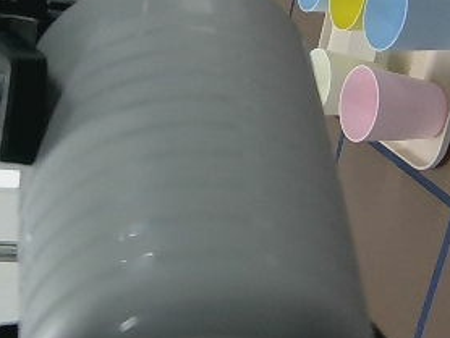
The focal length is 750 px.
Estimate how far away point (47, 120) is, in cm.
15.1
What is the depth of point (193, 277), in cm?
11.5
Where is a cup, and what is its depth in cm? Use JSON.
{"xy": [382, 105], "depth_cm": 71.2}
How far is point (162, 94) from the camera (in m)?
0.14
